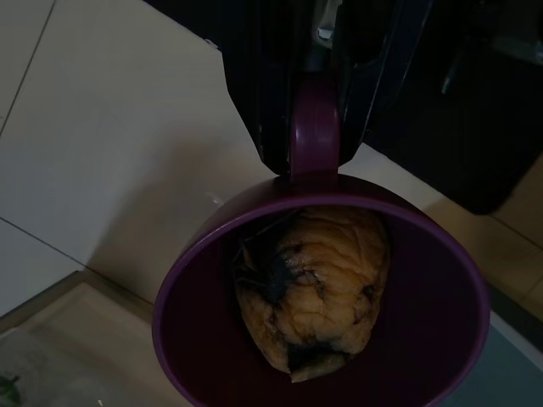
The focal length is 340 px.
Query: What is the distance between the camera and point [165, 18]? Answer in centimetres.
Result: 64.5
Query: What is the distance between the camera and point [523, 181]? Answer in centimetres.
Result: 71.6
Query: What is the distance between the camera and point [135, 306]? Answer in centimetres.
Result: 74.4
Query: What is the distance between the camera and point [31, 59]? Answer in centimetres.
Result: 67.8
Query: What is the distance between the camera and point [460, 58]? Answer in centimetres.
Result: 63.8
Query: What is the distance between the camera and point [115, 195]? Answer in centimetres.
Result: 73.8
